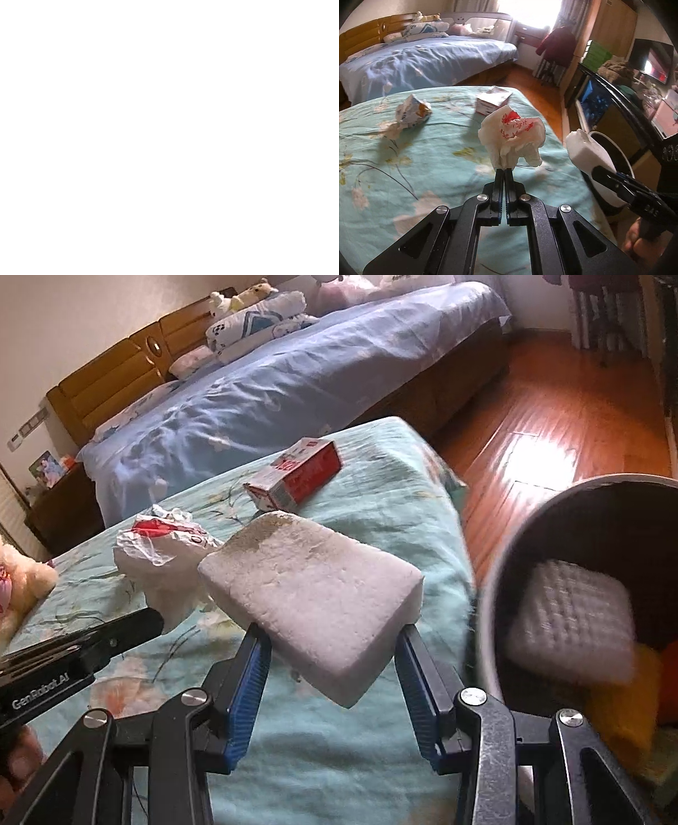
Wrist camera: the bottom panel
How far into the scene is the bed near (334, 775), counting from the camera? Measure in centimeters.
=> 13.7
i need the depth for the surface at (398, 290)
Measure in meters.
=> 1.516
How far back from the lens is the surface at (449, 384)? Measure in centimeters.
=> 111.3
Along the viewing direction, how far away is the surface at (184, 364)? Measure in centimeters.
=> 208.7
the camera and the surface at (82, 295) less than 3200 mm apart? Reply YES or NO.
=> YES
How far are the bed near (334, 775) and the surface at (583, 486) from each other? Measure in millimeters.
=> 202
